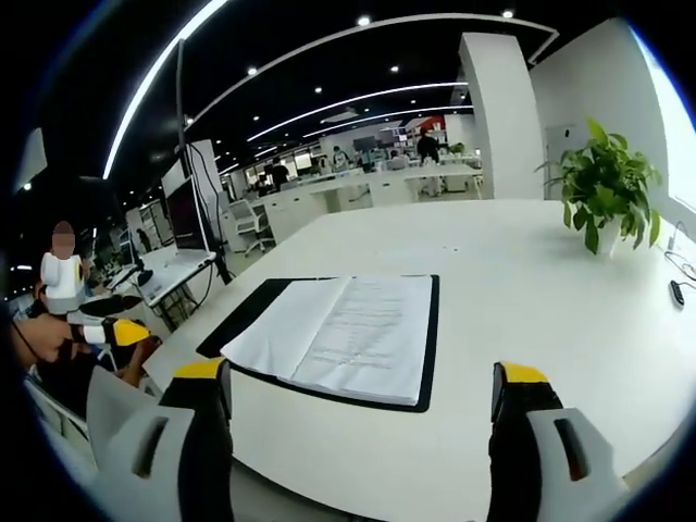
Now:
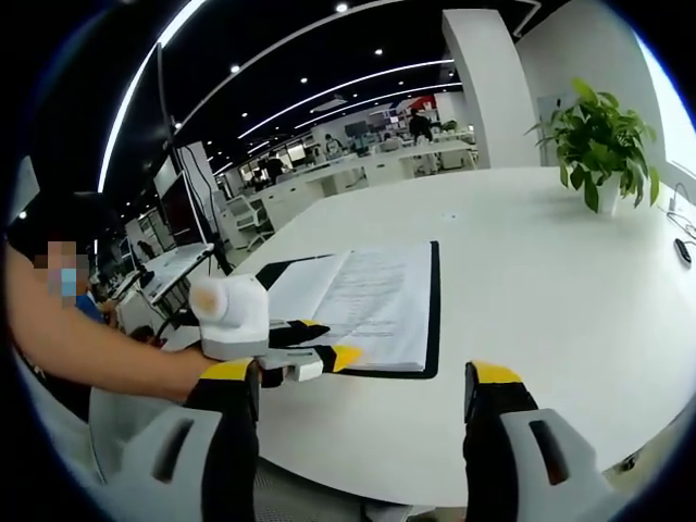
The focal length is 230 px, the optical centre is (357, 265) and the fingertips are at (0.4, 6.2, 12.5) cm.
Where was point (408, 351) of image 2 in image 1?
[402, 385]
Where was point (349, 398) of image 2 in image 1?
[344, 424]
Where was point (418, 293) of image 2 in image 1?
[415, 328]
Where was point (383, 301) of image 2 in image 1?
[381, 333]
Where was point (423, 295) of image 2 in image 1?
[420, 330]
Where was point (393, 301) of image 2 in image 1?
[391, 334]
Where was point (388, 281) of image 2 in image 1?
[387, 313]
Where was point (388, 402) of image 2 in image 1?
[381, 431]
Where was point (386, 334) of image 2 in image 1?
[383, 366]
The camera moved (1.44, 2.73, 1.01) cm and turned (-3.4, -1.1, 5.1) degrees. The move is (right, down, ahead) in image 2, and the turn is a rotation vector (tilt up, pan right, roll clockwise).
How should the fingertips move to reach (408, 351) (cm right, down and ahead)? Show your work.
Same point in image 1: (402, 385)
Lens distortion: too large to triangulate
Estimated depth ≈ 25.3 cm
Right of the camera ≈ 6.0 cm
Down from the camera ≈ 10.1 cm
Offset = (right, down, depth) - fingertips = (6.0, 10.1, 25.3) - (0.4, 6.2, 12.5) = (5.6, 3.9, 12.8) cm
Is that point where the fingertips would close? no
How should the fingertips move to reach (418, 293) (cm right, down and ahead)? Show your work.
Same point in image 1: (415, 328)
Lens distortion: too large to triangulate
Estimated depth ≈ 34.0 cm
Right of the camera ≈ 9.3 cm
Down from the camera ≈ 4.2 cm
Offset = (right, down, depth) - fingertips = (9.3, 4.2, 34.0) - (0.4, 6.2, 12.5) = (8.9, -2.0, 21.5) cm
Is that point where the fingertips would close? no
